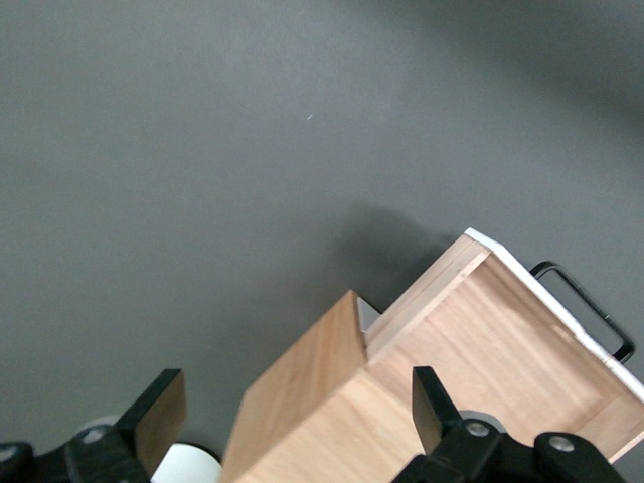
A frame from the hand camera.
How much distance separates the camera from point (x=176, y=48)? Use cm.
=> Its depth is about 49.7 cm.
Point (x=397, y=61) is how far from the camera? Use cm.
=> 49.3 cm.
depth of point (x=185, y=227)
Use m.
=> That's 0.571 m.
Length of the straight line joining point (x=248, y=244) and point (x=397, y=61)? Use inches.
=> Just about 12.6 in.
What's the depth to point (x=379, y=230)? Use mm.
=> 564 mm or so.
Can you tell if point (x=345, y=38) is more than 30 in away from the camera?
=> no
